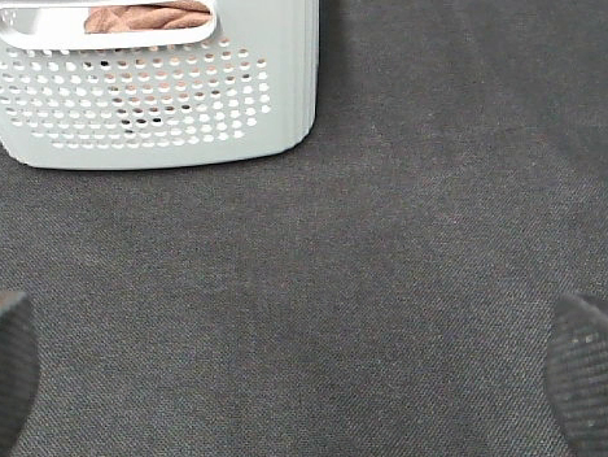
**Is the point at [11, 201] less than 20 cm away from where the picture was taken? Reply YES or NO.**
NO

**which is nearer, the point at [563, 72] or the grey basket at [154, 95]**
The grey basket at [154, 95], I think.

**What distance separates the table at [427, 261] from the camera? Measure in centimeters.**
Around 39.7 cm.

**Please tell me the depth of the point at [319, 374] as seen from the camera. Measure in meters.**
I'd estimate 0.360 m.

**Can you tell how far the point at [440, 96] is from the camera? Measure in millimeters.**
It's 476 mm away.

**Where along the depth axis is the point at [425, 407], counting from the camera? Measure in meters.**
Close to 0.349 m.

